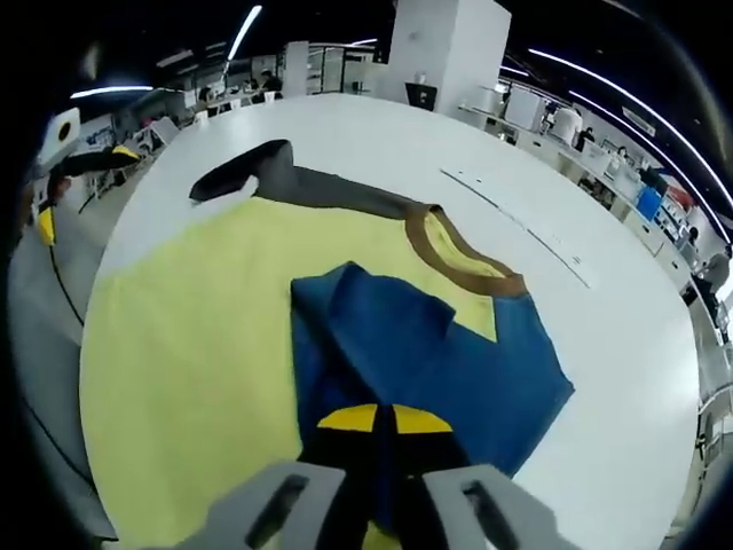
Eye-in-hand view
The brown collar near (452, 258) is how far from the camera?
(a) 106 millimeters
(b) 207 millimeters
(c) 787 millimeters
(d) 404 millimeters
b
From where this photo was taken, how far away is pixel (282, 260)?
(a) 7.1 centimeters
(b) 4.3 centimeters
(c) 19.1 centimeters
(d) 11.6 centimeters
c
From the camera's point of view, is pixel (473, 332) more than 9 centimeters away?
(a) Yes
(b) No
a
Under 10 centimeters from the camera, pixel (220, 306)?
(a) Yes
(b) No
b
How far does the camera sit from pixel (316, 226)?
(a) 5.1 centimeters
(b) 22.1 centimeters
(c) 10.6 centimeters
b
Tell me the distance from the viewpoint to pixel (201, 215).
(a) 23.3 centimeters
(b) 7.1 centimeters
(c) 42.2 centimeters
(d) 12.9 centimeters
a
